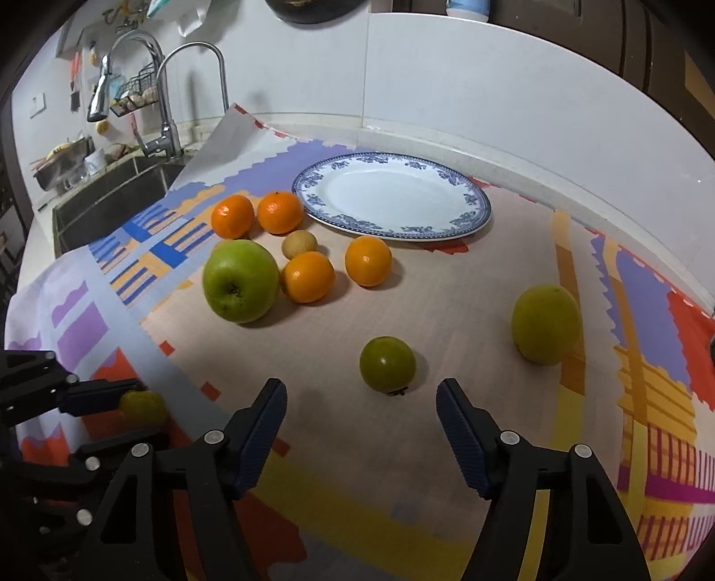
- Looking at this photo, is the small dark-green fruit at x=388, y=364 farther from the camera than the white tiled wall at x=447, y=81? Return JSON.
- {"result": false}
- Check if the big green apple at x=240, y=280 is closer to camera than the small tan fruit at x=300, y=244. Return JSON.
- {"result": true}
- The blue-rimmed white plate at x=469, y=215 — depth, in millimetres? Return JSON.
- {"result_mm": 250}
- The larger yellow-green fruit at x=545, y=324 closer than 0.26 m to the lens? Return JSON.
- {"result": true}
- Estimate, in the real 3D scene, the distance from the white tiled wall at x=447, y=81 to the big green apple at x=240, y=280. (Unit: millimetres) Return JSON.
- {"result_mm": 357}
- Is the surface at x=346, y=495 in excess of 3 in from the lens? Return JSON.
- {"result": true}
